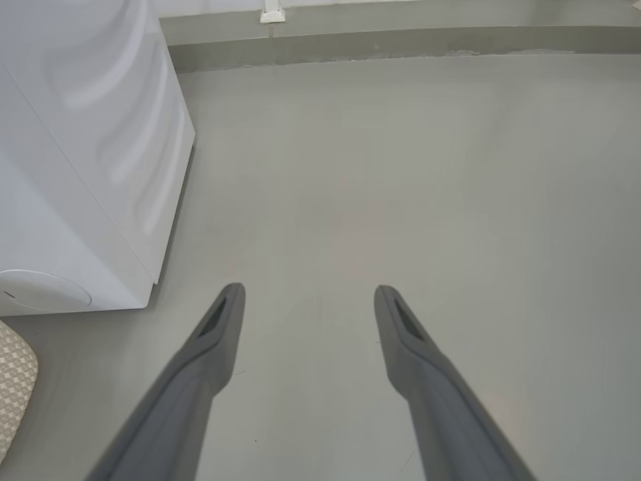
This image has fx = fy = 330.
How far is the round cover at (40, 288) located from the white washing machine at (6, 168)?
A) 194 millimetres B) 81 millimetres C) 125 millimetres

A

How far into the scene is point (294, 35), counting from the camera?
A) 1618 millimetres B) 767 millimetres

B

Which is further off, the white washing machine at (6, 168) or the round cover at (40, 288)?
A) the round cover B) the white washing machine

A

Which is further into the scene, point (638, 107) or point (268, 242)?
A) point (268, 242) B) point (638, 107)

B

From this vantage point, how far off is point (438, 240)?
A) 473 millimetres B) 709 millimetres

A

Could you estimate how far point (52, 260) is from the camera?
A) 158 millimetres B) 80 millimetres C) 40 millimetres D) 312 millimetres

D

